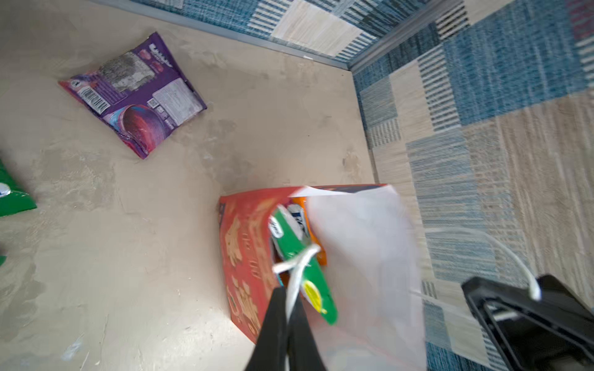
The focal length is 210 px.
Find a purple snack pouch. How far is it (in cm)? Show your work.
Pixel: (139, 93)
Endpoints: (102, 119), (179, 68)
Size in the image = √((179 - 102)² + (119 - 68)²) = 92 px
Real size ≈ 14.2 cm
Distance = focal length · real size / size in the image = 210 · 14.2 / 92 = 32.4 cm
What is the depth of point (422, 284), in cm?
67.0
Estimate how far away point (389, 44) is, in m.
0.646
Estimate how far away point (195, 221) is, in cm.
36.2
